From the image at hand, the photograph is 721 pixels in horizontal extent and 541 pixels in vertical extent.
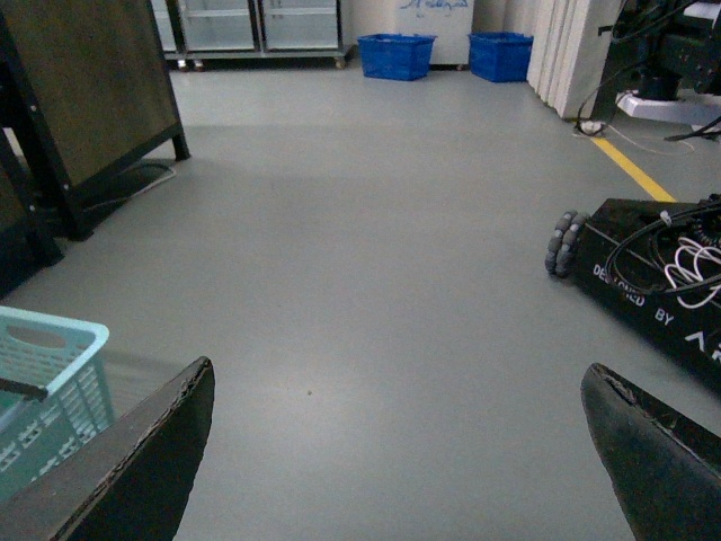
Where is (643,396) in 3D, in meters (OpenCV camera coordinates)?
(0.054, 0.023, 0.085)

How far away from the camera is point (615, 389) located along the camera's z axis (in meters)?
0.09

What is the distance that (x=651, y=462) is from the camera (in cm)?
7.8

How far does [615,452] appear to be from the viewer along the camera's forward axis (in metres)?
0.09

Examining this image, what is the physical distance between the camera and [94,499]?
62 millimetres

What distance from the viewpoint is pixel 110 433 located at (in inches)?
2.87

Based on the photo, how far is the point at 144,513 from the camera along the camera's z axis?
0.241 ft

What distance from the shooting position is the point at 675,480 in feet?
0.24

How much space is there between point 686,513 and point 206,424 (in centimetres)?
8.8

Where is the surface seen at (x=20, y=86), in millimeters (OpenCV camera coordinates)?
(-809, -452, 1058)

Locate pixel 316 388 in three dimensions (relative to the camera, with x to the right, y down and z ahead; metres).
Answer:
(-0.077, 0.193, 0.770)

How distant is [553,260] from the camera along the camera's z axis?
99.8 cm

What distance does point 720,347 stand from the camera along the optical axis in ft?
2.24
